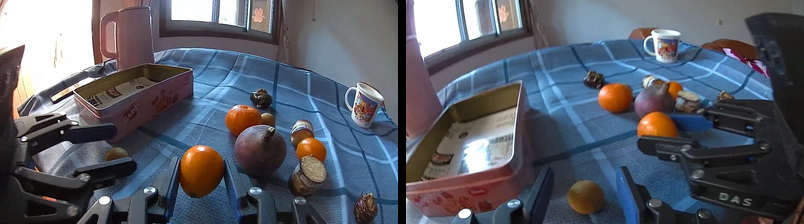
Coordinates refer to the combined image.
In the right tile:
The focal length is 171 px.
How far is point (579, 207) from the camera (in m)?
0.110
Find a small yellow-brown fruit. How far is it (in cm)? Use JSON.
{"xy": [586, 197], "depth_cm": 11.0}
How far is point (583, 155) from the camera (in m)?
0.171
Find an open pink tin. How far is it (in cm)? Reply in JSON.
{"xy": [461, 143], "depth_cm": 20.8}
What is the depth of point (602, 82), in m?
0.320
